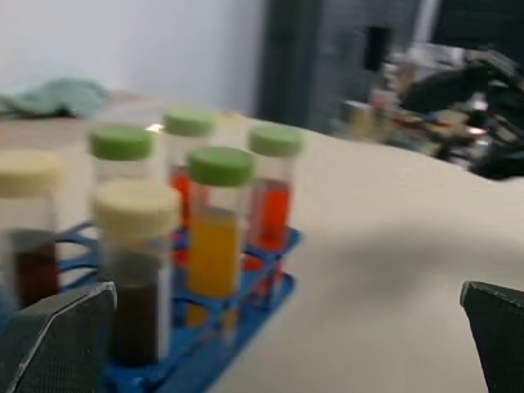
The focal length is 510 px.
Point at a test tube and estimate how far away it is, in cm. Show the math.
Position in the image: (135, 211)
Edge pixels: (137, 181), (137, 366)
Span in the image = 366 - 181 = 185 px
True span ≈ 8.4 cm
Distance from the camera = focal length · true span / span in the image = 510 · 8.4 / 185 = 23.2 cm
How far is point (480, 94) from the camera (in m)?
0.34
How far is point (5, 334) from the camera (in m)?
0.07
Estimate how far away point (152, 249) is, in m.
0.22
